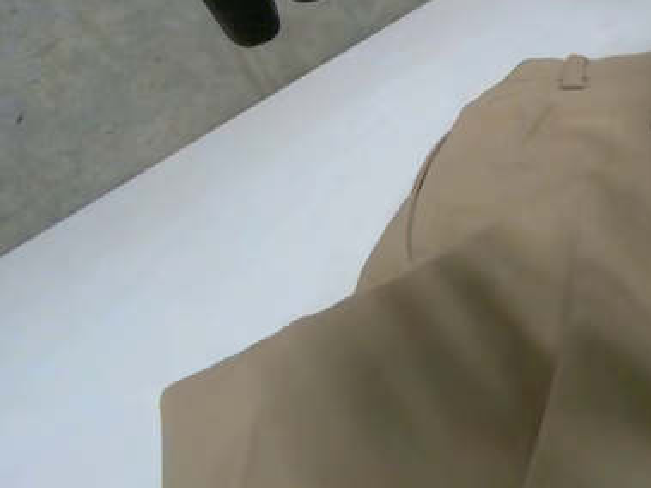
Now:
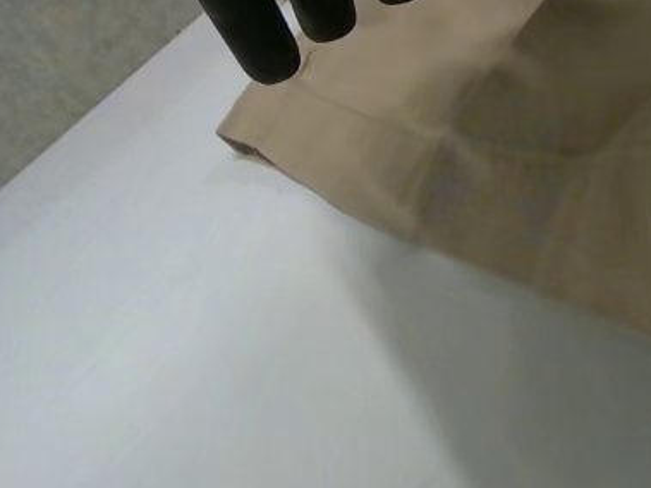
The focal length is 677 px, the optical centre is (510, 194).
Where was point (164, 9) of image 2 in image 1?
[62, 193]
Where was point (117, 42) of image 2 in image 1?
[13, 217]
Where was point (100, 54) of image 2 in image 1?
out of view
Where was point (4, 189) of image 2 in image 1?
out of view
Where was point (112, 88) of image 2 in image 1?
out of view
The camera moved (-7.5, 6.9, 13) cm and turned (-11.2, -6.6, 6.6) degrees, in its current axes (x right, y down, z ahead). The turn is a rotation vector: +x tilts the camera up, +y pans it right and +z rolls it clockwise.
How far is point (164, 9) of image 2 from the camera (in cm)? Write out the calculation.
In image 1: (62, 193)
Lens distortion: small
Without the rotation = (62, 193) rotated by (11.2, 6.6, -6.6) degrees = (157, 109)
Shift in y = 109 - 9 = 100 px
Pixels from centre = 109 - 194 = -85 px
Depth = (focal length × move down - pixels from centre × move ahead) / shift = (677 × 6.9 - (-85) × 13) / 100 = (4671.3 - (-1105)) / 100 = 5776.3 / 100 = 57.8 cm
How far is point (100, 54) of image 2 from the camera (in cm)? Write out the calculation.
In image 1: out of view, so can't triangulate
Depth by eye ≈ 55.4 cm
